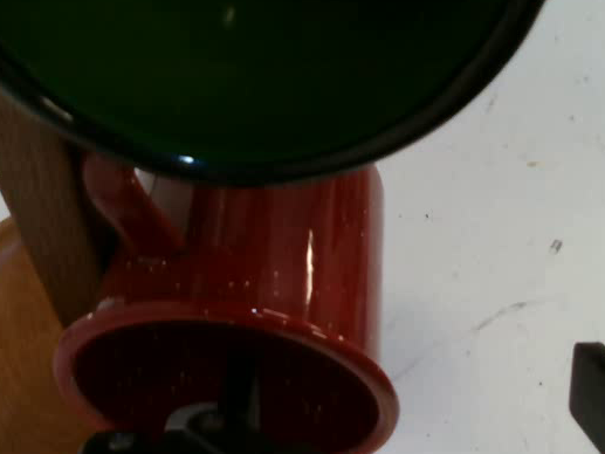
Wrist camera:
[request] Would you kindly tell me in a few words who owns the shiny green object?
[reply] Sorry, the photo can't show that.
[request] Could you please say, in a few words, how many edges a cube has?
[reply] It has twelve edges.
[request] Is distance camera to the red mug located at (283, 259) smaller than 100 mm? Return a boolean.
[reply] false
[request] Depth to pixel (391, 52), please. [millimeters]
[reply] 115 mm
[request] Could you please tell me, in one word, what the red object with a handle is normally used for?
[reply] Drinking
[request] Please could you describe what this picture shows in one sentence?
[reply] The picture shows a shiny red mug tipped on its side on a scuffed white surface, with a dark-rimmed green item above it, brown wooden-looking items on the left and black gripper parts at the edges.
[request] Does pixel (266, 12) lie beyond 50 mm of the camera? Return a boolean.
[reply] true
